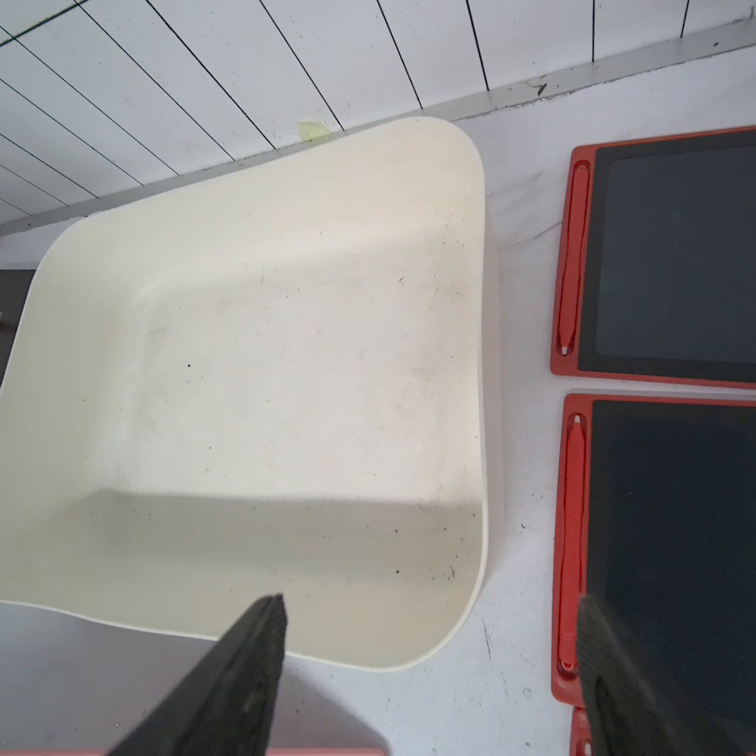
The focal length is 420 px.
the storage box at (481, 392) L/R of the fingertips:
right
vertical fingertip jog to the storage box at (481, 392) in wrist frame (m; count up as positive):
+0.002
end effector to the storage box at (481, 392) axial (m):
0.096
